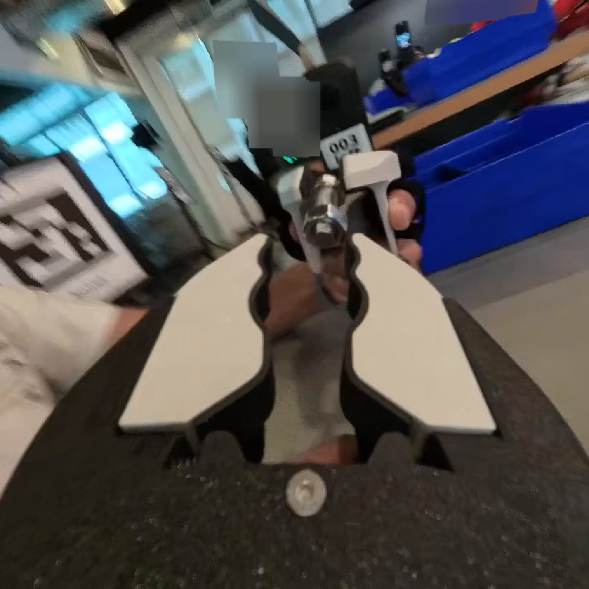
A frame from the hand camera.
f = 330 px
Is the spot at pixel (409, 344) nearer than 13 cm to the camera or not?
yep
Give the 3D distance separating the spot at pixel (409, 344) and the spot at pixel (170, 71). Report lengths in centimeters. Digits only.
577.0
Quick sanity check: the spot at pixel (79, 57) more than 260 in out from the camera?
nope
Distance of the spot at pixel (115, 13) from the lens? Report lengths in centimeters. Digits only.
375.6
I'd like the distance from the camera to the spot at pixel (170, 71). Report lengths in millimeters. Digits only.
4536
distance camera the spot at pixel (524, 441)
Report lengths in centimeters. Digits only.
6.1
